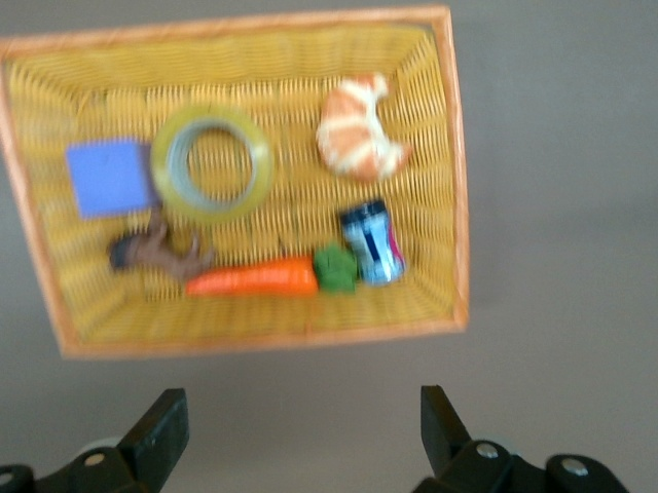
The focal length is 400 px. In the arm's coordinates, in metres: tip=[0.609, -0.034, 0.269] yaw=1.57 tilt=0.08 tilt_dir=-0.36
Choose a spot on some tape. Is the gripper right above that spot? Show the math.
Tape: at (179, 133)
Where the gripper would land: (324, 263)
Offset right in the picture ≈ -0.130 m
Offset up in the picture ≈ 0.127 m
Picture right, in the arm's axes = (cos(yaw), sin(yaw)) = (cos(1.57), sin(1.57)) = (0.001, 1.000)
Picture up, in the arm's axes = (-sin(yaw), cos(yaw)) = (-1.000, 0.001)
Move = offset right × picture right + offset up × picture up = -0.130 × (0.001, 1.000) + 0.127 × (-1.000, 0.001) = (-0.127, -0.130) m
Goal = tip + move = (0.609, -0.034) + (-0.127, -0.130) = (0.482, -0.164) m
Distance to move = √((-0.127)² + (-0.130)²) = 0.182 m
Lined up (within 0.02 m)? 0.182 ≥ 0.02, so no
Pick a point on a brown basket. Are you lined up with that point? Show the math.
Brown basket: at (99, 84)
Where the gripper would land: (324, 263)
Offset right in the picture ≈ -0.214 m
Offset up in the picture ≈ 0.175 m
Picture right, in the arm's axes = (cos(yaw), sin(yaw)) = (cos(1.57), sin(1.57)) = (0.001, 1.000)
Picture up, in the arm's axes = (-sin(yaw), cos(yaw)) = (-1.000, 0.001)
Move = offset right × picture right + offset up × picture up = -0.214 × (0.001, 1.000) + 0.175 × (-1.000, 0.001) = (-0.175, -0.214) m
Goal = tip + move = (0.609, -0.034) + (-0.175, -0.214) = (0.434, -0.248) m
Distance to move = √((-0.175)² + (-0.214)²) = 0.276 m
Lined up (within 0.02 m)? 0.276 ≥ 0.02, so no
